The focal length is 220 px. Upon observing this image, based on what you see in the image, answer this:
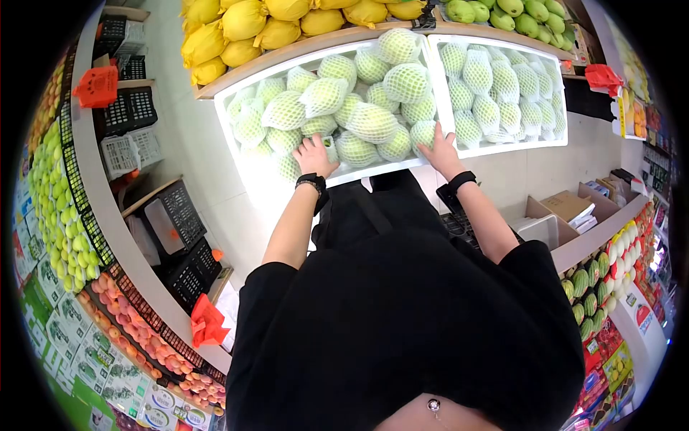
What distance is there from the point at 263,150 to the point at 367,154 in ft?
0.873

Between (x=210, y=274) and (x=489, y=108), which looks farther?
(x=210, y=274)

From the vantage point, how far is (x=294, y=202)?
0.386 m

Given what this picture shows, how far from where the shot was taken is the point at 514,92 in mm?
366

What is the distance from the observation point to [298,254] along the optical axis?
1.044ft

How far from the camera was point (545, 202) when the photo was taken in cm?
125.4

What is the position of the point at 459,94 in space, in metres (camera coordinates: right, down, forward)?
(0.283, -0.353, 0.431)

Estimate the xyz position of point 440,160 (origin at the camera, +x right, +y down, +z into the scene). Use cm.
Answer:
(19.0, -14.9, 41.4)

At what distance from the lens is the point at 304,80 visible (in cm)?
41.5

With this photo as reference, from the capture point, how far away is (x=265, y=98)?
0.426m

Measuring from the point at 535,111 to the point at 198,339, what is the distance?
1744mm

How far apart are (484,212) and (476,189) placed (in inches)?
2.09

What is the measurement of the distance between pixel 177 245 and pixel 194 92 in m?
1.364

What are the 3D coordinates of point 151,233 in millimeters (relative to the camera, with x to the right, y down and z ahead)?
(-1423, 11, 1106)

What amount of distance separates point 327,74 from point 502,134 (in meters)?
0.507

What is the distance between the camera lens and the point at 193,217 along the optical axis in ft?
4.076

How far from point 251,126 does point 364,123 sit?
0.827 ft

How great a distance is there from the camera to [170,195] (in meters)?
1.038

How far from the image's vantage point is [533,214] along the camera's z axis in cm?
131.9
